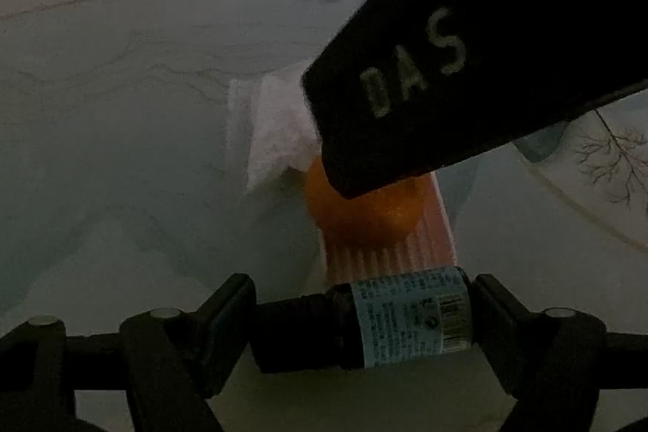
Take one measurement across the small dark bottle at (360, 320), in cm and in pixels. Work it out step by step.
Physical span ≈ 2.3 cm
Opposite edges: (354, 282), (369, 367)
Span in pixels = √((369 - 354)² + (367 - 282)²) = 86 px
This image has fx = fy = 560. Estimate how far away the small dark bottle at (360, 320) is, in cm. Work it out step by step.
Depth = focal length · physical span / span in pixels = 560 · 2.3 / 86 = 15.0 cm
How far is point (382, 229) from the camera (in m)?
0.161
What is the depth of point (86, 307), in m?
0.165
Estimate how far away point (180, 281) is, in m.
0.174
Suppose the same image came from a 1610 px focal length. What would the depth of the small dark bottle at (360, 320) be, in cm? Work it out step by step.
Depth = focal length · physical span / span in pixels = 1610 · 2.3 / 86 = 43.1 cm
